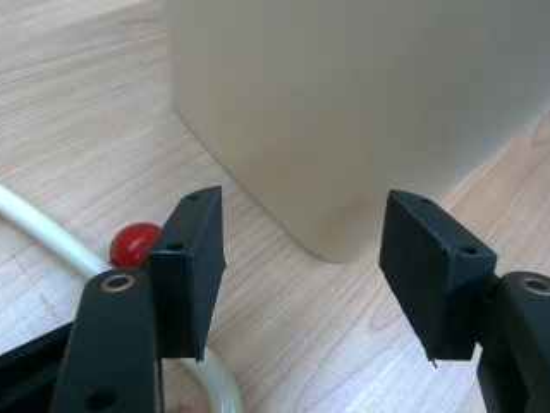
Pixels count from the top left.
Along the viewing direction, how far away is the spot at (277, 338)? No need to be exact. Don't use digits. Sixteen centimetres.
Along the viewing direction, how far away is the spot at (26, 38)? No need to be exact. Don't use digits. Twenty-one centimetres.
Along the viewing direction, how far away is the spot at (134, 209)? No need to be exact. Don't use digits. Seventeen centimetres.
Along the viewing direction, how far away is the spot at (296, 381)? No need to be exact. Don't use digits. Fifteen centimetres.
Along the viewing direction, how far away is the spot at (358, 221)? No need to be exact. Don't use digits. Fourteen centimetres.
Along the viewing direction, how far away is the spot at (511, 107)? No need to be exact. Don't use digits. Nine centimetres.
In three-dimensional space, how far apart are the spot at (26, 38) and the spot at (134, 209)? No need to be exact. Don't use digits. Thirteen centimetres.
